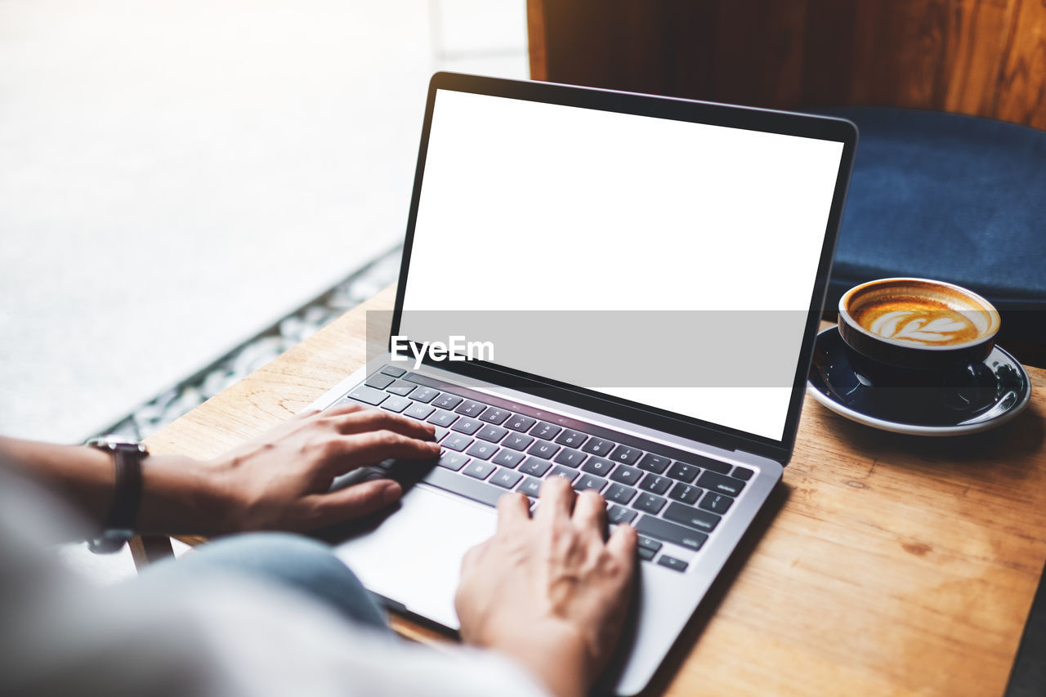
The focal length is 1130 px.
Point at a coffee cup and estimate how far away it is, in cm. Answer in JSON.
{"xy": [914, 328], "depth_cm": 74.4}
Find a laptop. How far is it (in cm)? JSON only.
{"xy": [601, 328], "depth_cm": 72.9}
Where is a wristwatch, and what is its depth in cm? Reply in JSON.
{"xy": [120, 493], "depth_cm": 61.7}
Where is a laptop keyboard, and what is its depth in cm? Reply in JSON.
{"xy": [566, 453], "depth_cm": 68.5}
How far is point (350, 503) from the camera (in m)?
0.64
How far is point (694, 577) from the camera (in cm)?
59.9
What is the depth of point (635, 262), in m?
0.71
